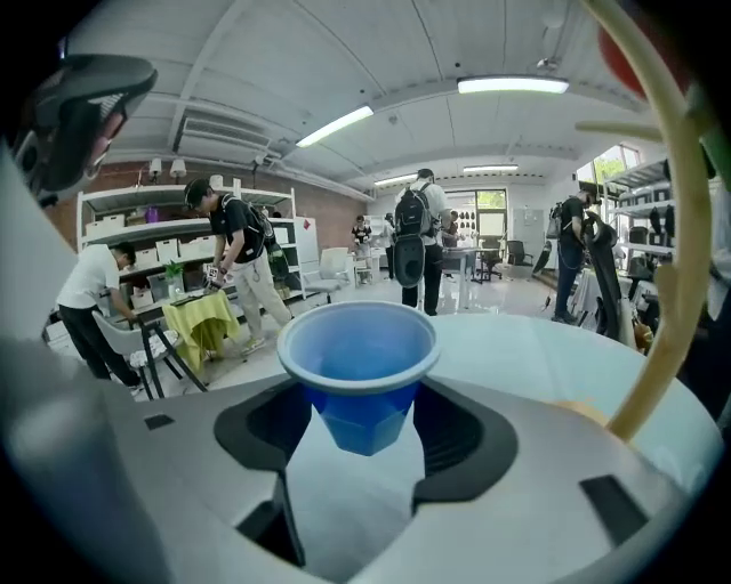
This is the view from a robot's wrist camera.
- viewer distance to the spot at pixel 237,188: 1.97 m
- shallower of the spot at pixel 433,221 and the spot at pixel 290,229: The spot at pixel 433,221
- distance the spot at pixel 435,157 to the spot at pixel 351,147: 1.87 m
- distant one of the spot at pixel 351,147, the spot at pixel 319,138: The spot at pixel 351,147
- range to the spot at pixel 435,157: 3.13 m
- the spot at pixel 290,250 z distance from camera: 3.10 m
